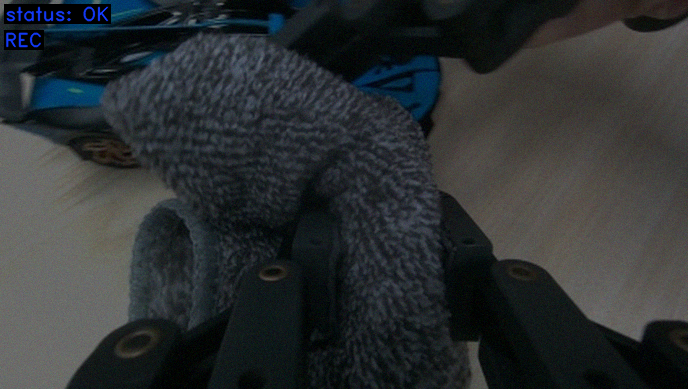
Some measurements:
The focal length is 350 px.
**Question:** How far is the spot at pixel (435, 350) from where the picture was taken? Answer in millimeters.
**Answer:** Around 64 millimetres

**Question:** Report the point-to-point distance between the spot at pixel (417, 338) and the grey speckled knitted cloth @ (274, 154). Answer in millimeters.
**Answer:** Around 44 millimetres

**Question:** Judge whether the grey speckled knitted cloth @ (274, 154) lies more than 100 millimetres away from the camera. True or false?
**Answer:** False

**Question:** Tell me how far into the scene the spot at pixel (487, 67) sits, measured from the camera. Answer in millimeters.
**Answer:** Around 76 millimetres

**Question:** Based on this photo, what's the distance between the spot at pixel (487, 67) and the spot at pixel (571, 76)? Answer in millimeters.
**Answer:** Around 120 millimetres

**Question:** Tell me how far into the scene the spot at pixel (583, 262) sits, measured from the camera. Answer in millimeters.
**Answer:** Around 129 millimetres

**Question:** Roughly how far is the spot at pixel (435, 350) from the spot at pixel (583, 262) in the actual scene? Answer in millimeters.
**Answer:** Around 97 millimetres

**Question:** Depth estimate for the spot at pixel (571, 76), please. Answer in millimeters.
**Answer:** Around 164 millimetres

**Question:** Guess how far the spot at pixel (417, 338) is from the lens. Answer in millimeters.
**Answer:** Around 63 millimetres

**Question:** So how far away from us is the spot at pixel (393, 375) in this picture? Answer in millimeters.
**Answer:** Around 63 millimetres

